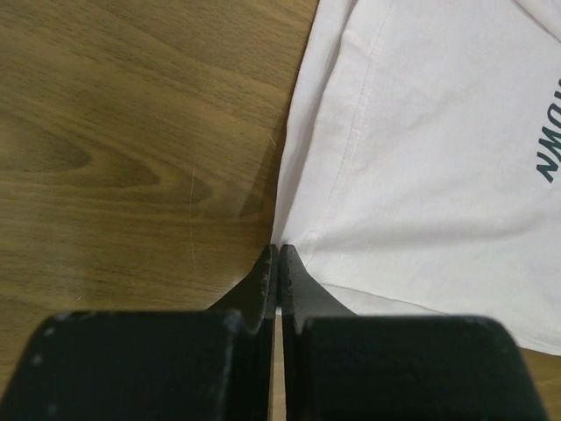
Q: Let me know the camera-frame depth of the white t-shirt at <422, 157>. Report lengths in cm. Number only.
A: 20.0
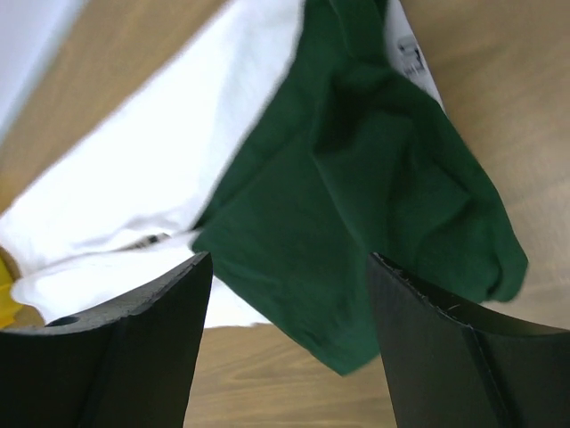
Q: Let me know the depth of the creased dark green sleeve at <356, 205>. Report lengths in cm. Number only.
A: 18.7
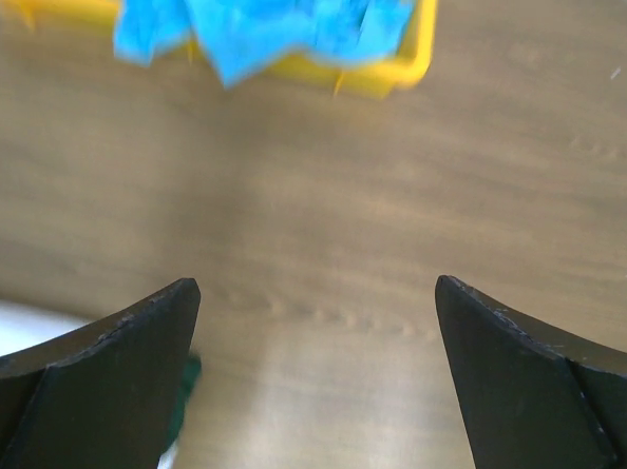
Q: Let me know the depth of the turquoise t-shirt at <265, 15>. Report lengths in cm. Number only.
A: 27.1
